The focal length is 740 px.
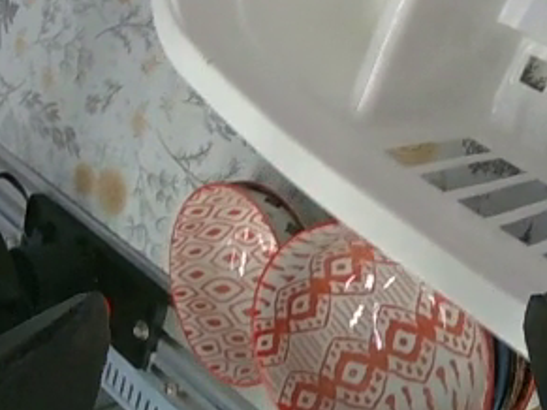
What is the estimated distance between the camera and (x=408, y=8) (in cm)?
29.9

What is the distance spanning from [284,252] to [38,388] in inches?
9.55

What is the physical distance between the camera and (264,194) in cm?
41.6

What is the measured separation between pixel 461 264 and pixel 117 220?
0.42 metres

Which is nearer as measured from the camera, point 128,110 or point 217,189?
point 217,189

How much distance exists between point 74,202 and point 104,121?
86 millimetres

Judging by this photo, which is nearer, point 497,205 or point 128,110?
point 497,205

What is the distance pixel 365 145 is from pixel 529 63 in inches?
4.66

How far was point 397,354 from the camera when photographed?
14.34 inches

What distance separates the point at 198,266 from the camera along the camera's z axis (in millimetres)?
477

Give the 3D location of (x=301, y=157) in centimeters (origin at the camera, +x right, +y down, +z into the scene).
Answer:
(1.1, -1.9, 28.7)

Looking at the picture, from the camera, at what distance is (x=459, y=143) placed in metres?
0.37

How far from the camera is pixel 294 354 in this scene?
1.195 feet

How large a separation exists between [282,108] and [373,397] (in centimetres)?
15.4

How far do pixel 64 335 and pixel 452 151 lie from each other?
0.945ft

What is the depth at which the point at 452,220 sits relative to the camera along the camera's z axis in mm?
269

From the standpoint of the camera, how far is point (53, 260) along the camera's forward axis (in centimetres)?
59.8

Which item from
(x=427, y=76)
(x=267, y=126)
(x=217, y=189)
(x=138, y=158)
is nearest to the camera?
(x=267, y=126)

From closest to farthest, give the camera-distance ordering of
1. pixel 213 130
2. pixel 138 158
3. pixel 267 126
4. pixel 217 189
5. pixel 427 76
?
1. pixel 267 126
2. pixel 427 76
3. pixel 217 189
4. pixel 213 130
5. pixel 138 158

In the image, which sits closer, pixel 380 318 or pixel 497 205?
pixel 497 205

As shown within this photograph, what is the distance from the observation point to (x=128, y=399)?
24.55 inches

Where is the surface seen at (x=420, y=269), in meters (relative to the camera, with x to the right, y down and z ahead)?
(0.051, 0.022, 0.252)

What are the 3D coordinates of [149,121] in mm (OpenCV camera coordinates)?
(-96, -65, 580)
